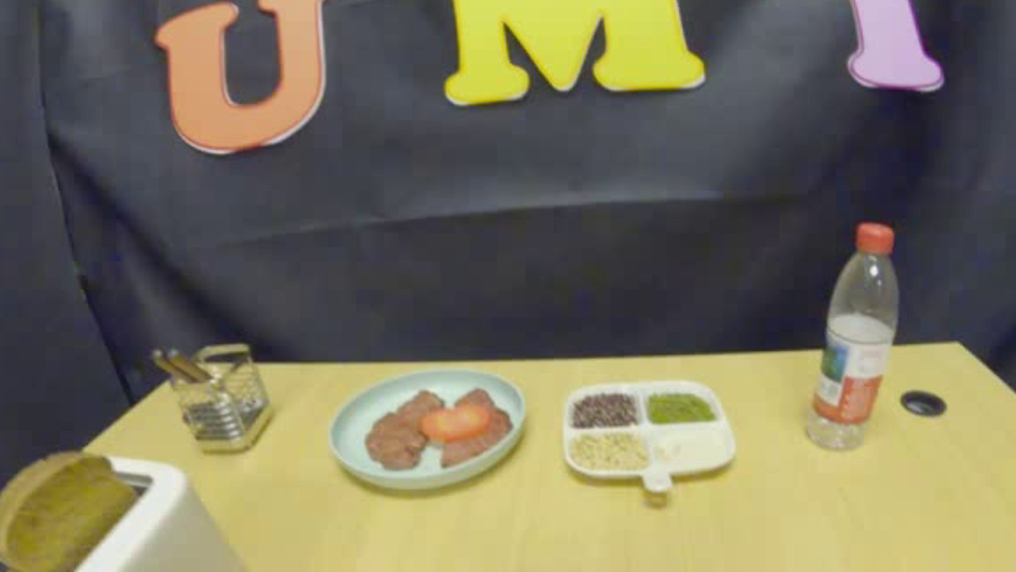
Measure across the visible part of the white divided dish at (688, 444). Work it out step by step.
Real size ~ 16.7 cm
Edge pixels: (561, 440), (732, 434)
Apparent size = sqrt((732 - 561)**2 + (440 - 434)**2) = 171 px
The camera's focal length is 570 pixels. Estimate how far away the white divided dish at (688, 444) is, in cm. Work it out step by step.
Depth = focal length * real size / apparent size = 570 * 16.7 / 171 = 55.7 cm
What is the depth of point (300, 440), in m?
0.599
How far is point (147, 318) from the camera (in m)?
0.893
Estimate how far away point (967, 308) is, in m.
0.731
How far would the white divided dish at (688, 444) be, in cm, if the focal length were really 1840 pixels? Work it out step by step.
Depth = focal length * real size / apparent size = 1840 * 16.7 / 171 = 179.7 cm
